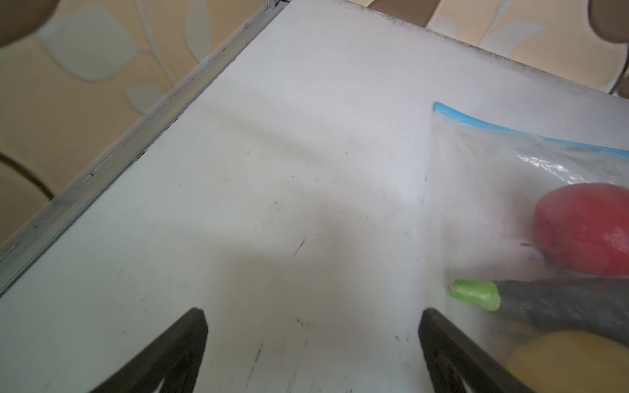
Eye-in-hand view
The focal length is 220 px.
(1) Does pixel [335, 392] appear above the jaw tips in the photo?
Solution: no
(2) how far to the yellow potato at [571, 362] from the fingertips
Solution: 5.6 inches
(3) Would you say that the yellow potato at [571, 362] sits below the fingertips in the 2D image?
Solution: yes
